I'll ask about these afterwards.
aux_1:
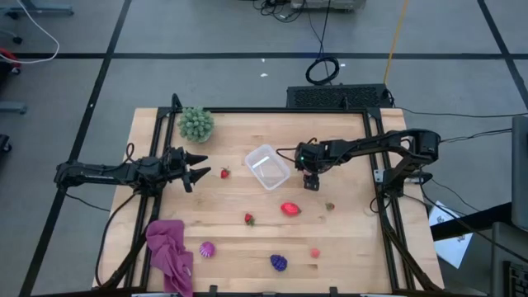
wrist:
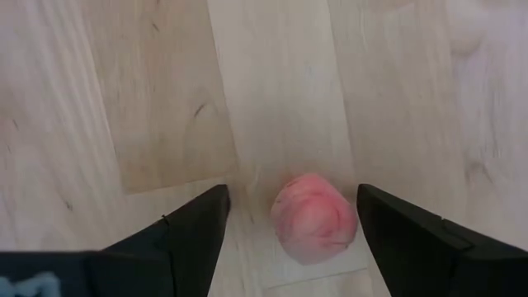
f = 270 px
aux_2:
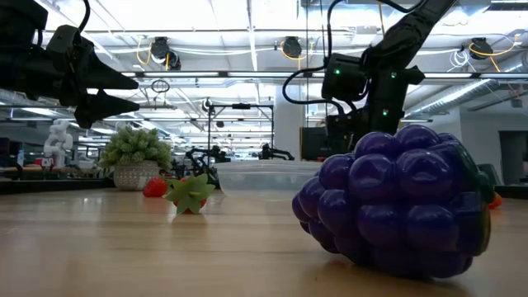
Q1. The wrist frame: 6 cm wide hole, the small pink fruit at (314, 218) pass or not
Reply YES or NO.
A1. YES.

